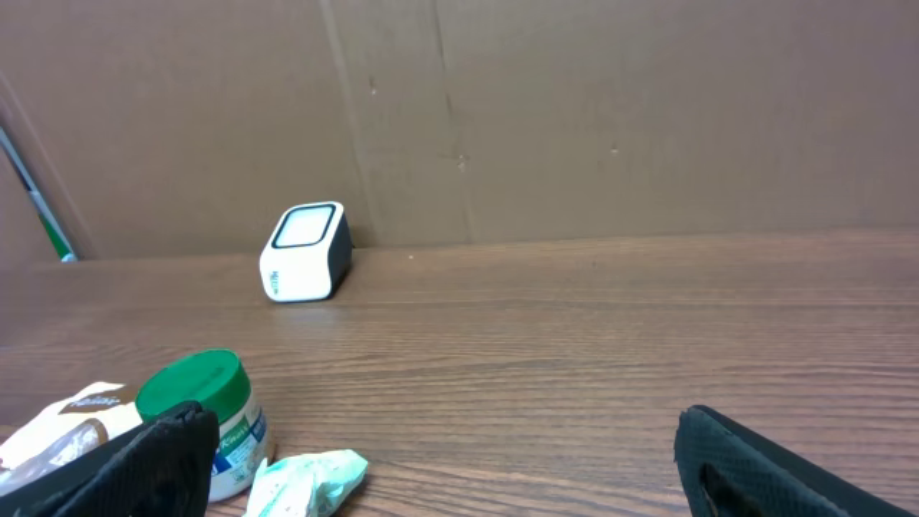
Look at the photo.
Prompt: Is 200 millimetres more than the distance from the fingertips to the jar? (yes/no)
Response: No.

